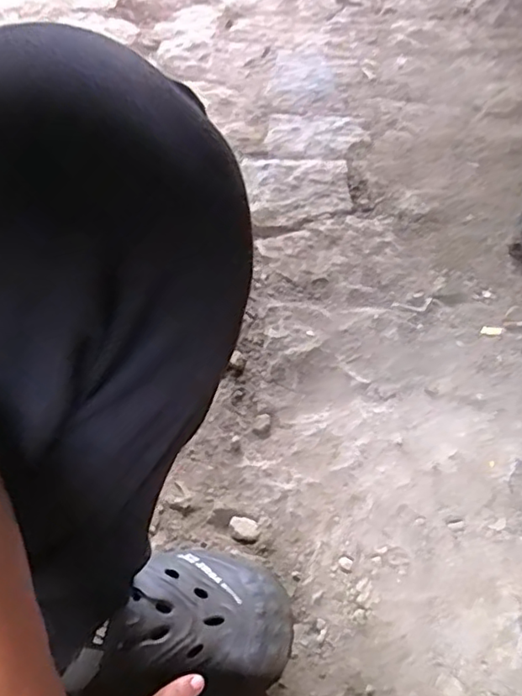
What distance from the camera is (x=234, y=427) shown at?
2.103 ft

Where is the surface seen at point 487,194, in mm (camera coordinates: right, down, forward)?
(355, -238, 922)

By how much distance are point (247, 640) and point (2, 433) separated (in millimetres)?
302

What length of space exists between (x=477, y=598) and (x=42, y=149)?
497mm

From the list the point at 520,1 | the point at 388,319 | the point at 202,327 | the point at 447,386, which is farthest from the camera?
the point at 520,1

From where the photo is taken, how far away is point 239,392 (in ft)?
2.198

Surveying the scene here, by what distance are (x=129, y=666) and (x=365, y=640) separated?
0.200 meters

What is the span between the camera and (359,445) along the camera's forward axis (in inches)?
24.08

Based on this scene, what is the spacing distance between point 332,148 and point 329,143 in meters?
0.020

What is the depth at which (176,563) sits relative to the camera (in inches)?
18.61

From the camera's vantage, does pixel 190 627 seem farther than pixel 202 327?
Yes

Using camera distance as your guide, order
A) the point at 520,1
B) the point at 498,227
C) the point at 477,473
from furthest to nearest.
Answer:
the point at 520,1, the point at 498,227, the point at 477,473

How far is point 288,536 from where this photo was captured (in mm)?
551

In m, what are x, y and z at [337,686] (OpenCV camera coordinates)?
(0.062, 0.279, 0.458)

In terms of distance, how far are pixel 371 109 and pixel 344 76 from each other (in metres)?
0.154

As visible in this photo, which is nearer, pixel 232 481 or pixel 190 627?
pixel 190 627

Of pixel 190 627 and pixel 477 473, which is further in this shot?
pixel 477 473

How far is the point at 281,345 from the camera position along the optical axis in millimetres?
697

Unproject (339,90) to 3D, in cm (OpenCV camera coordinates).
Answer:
(15.2, -48.5, 116.6)

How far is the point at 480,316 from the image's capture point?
736 millimetres

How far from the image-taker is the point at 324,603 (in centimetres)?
50.5

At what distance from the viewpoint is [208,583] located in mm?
458

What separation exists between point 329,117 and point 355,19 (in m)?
0.464
